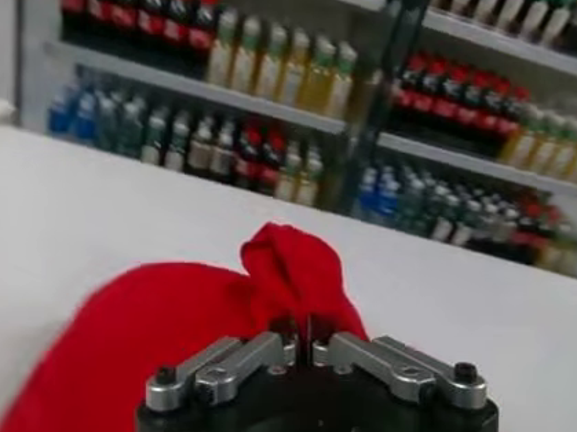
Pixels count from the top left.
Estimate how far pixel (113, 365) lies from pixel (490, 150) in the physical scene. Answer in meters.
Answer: approximately 1.47m
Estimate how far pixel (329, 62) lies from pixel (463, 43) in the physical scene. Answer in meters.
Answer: approximately 0.55m
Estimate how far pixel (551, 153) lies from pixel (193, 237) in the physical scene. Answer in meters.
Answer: approximately 1.40m
